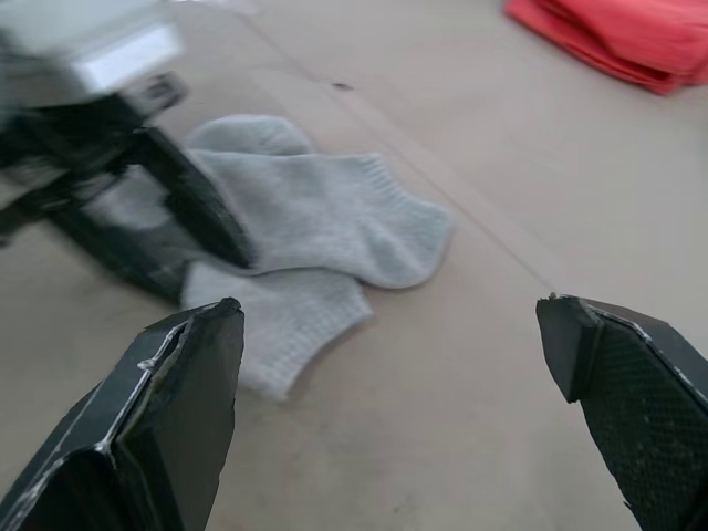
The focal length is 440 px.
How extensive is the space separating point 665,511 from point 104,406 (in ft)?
0.28

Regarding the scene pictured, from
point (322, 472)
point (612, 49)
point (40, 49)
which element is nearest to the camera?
point (40, 49)

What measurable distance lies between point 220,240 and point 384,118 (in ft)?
0.54

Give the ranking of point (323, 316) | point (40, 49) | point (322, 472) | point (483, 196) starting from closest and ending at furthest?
point (40, 49) → point (322, 472) → point (323, 316) → point (483, 196)

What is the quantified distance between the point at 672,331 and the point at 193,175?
186 millimetres

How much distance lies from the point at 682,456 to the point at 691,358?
1.4 cm

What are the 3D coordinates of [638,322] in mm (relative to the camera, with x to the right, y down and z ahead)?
(50, 10, 74)

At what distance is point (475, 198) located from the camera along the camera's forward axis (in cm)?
27.3

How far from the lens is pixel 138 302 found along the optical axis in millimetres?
202

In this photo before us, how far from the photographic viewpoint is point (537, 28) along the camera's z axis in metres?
0.41

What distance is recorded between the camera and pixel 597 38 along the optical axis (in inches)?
15.51

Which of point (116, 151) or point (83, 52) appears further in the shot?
point (116, 151)

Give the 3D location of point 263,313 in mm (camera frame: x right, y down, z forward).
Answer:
(-43, 24, 207)

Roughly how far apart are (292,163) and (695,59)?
362 mm

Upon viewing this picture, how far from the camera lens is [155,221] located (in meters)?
0.22

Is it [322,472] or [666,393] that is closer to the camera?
[666,393]

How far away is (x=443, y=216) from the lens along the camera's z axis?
0.26 meters

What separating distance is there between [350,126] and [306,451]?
8.35 inches

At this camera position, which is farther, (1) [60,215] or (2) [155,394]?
(1) [60,215]

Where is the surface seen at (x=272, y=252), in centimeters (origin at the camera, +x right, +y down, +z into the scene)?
(-4.2, -0.5, 22.4)

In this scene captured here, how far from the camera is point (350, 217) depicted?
0.820 feet

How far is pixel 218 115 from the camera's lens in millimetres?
288

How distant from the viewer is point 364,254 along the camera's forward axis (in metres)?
0.23
